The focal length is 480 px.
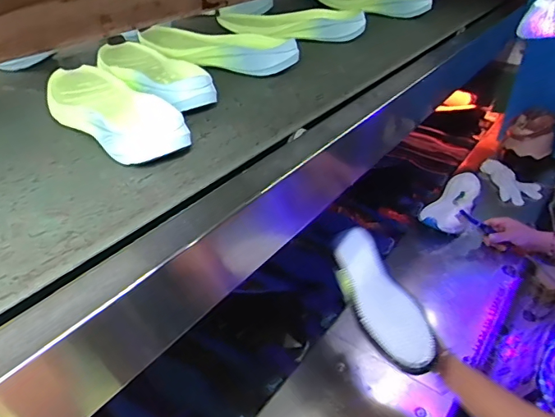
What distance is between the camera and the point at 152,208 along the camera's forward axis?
1.489 feet

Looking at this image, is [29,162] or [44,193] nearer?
[44,193]

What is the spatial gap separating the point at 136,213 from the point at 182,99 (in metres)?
0.212

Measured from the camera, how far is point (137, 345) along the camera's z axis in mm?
788

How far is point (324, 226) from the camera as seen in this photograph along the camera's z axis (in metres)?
1.286

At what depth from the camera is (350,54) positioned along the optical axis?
0.916 metres

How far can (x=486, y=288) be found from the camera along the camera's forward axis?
100.6cm

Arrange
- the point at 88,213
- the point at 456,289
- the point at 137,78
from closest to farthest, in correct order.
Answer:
the point at 88,213 < the point at 137,78 < the point at 456,289

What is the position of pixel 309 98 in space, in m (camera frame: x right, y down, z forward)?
(0.047, -0.166, 0.720)

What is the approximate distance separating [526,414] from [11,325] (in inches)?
25.46

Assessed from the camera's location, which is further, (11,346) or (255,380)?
(255,380)

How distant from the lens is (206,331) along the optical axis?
89.1 centimetres

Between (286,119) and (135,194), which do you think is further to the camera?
(286,119)

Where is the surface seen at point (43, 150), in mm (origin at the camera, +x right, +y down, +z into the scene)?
(-268, -66, 547)

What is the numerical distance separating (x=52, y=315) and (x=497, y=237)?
38.72 inches

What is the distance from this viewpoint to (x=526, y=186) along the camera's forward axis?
1325 mm

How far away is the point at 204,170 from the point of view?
1.712 ft

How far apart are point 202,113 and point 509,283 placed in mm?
761

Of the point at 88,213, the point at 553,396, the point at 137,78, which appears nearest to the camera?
the point at 88,213

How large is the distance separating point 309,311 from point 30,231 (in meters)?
0.640

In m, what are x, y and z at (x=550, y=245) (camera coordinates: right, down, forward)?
(0.592, 0.079, 1.038)

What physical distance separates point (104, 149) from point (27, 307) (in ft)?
0.781

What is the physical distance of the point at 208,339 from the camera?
884mm
